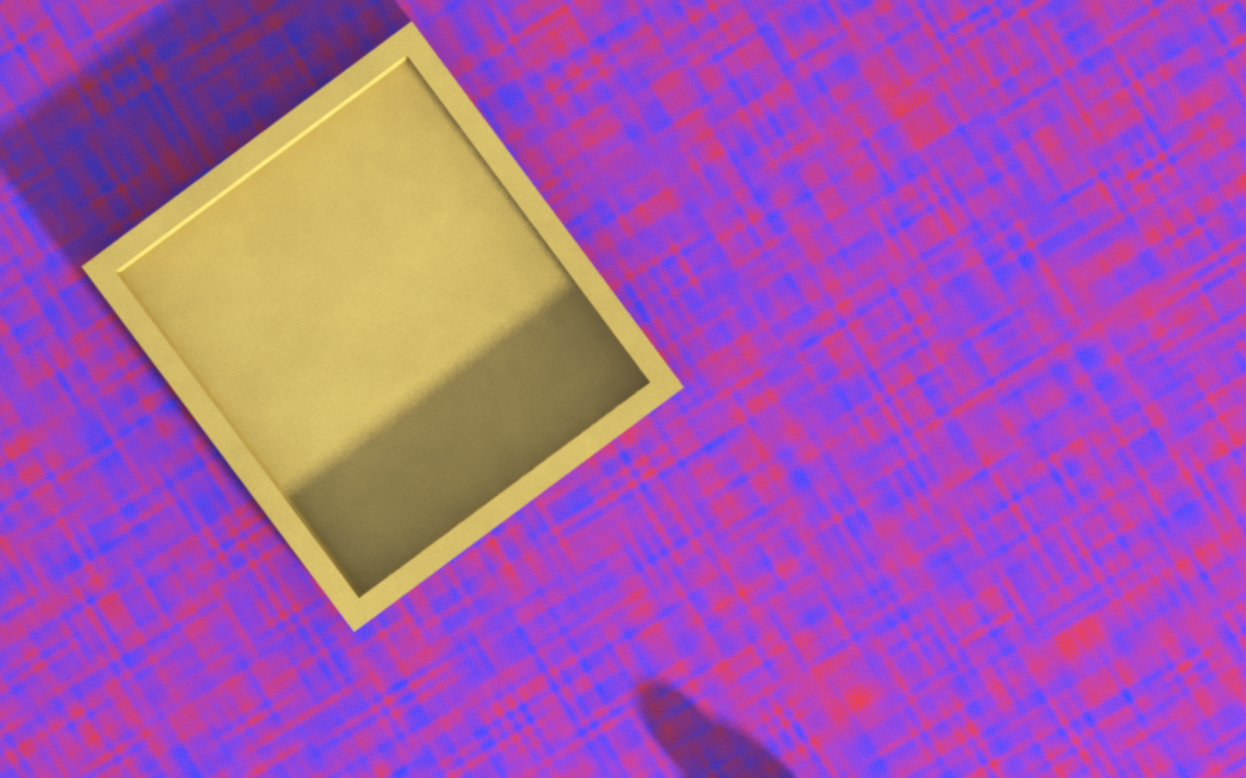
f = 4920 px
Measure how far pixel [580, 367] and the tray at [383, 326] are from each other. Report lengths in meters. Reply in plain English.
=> Pixel [580, 367] and the tray at [383, 326] are 0.05m apart.
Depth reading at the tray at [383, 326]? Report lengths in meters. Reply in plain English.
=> Seen from the camera, the tray at [383, 326] lies at a depth of 1.23m.
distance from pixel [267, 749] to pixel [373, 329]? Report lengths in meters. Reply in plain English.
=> From pixel [267, 749] to pixel [373, 329] it is 0.11m.
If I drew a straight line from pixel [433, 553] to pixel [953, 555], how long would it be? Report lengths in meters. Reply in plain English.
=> Measured point to point, pixel [433, 553] and pixel [953, 555] are 0.13m apart.
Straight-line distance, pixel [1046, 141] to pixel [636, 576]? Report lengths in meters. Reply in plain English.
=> The vector from pixel [1046, 141] to pixel [636, 576] has a length of 0.15m.
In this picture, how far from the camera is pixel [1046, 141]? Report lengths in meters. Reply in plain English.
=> Pixel [1046, 141] is at a depth of 1.23m.
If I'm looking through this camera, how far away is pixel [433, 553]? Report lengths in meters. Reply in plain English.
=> The camera is separated from pixel [433, 553] by 1.22m.
